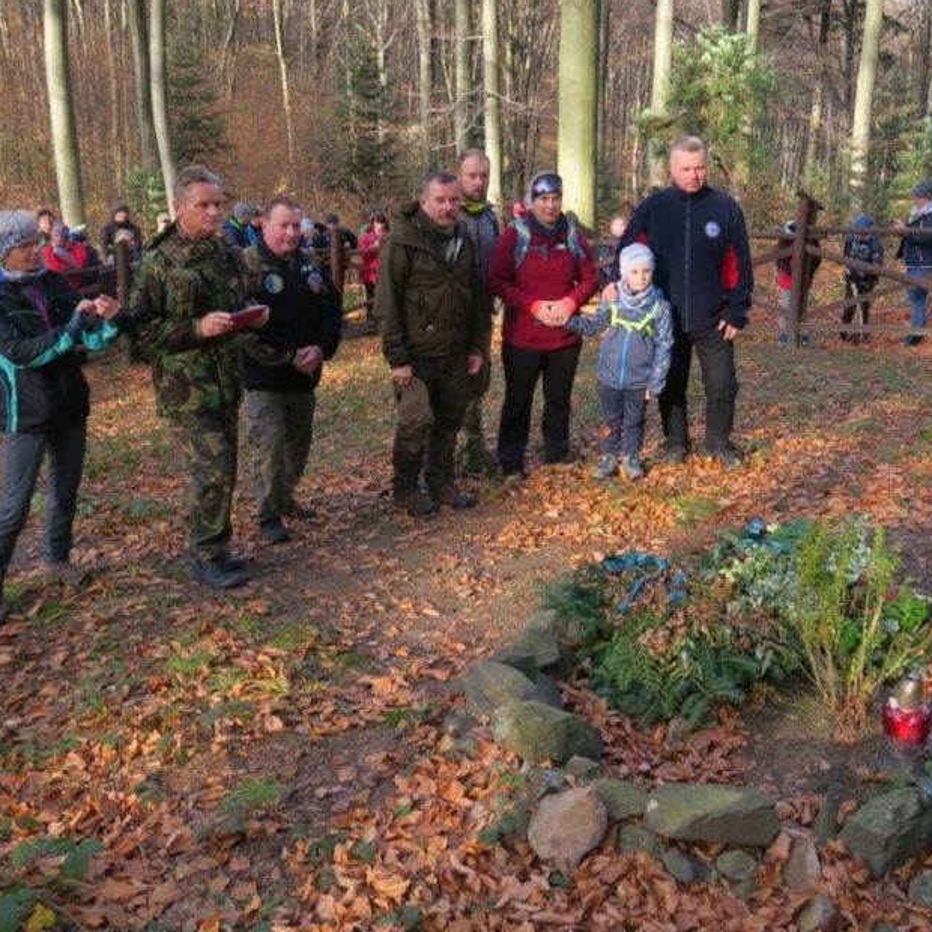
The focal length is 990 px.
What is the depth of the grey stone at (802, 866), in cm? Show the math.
Edges: (802, 834), (802, 892)
Actual size: about 15.6 cm
Size in pixels = 892 - 834 = 58 px
Distance = focal length * actual size / size in pixels = 990 * 15.6 / 58 = 266.3 cm
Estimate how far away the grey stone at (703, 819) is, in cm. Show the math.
Edges: (644, 811), (780, 819)
Actual size: about 37.7 cm
Size in pixels = sqrt((780 - 644)^2 + (819 - 811)^2) = 136 px
Distance = focal length * actual size / size in pixels = 990 * 37.7 / 136 = 274.4 cm
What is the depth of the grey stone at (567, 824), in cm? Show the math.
Edges: (567, 788), (567, 873)
Actual size: about 23.9 cm
Size in pixels = 873 - 788 = 85 px
Distance = focal length * actual size / size in pixels = 990 * 23.9 / 85 = 278.4 cm
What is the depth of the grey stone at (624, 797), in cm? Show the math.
Edges: (598, 793), (649, 793)
Actual size: about 14.9 cm
Size in pixels = 649 - 598 = 51 px
Distance = focal length * actual size / size in pixels = 990 * 14.9 / 51 = 289.2 cm
